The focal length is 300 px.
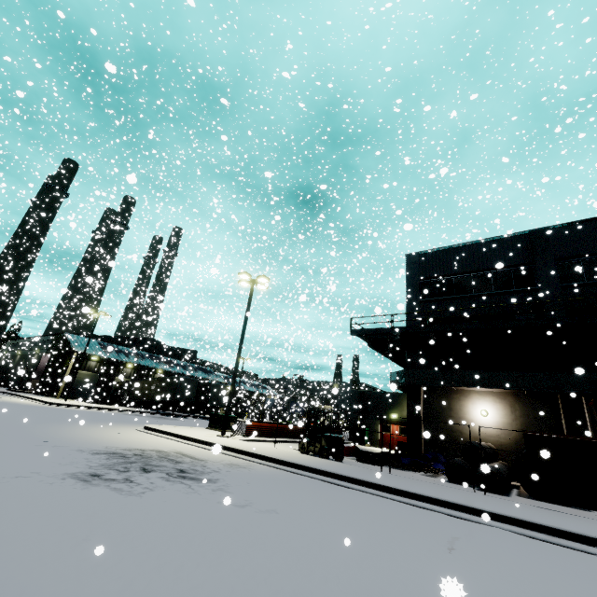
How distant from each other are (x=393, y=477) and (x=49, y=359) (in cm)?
4424

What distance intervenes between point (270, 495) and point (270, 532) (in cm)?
244

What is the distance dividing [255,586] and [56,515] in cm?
345

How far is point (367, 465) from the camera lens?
14320 mm

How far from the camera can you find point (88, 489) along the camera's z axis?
238 inches

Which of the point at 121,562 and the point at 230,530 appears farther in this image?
the point at 230,530

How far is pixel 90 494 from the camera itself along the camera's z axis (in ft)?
18.8

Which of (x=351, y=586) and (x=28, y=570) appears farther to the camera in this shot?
(x=351, y=586)

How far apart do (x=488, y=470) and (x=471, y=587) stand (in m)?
1.57

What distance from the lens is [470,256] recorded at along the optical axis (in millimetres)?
21562

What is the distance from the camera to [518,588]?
4305mm

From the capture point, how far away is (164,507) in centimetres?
555

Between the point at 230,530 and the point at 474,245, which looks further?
the point at 474,245

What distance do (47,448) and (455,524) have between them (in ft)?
38.6

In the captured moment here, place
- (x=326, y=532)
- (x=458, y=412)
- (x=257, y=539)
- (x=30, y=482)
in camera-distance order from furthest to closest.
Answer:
(x=458, y=412) > (x=30, y=482) > (x=326, y=532) > (x=257, y=539)

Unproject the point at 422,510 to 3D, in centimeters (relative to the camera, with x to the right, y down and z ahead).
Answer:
(327, 561, 789)

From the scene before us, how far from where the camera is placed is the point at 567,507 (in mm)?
10492

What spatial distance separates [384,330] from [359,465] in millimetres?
8478

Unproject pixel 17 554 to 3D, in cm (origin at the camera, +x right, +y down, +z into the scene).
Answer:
(-327, 297, 347)

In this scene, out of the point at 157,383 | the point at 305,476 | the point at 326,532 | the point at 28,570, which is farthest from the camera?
the point at 157,383

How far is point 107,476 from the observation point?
23.4 ft

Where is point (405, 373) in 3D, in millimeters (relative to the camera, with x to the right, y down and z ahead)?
(7084, 4980, 19797)

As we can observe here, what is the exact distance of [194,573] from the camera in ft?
11.6
